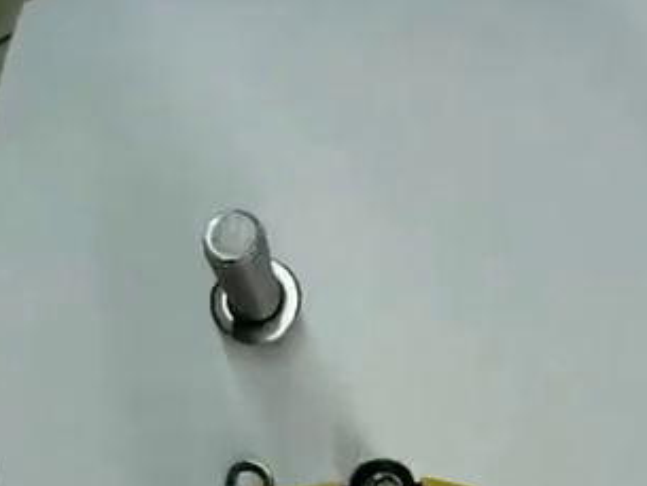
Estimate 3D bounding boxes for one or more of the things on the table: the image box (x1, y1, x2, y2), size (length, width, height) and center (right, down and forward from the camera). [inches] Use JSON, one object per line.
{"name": "silver metal bolt", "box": [204, 210, 301, 344], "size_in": [1.4, 0.9, 2.7], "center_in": [-1.1, 0.7, 6.3]}

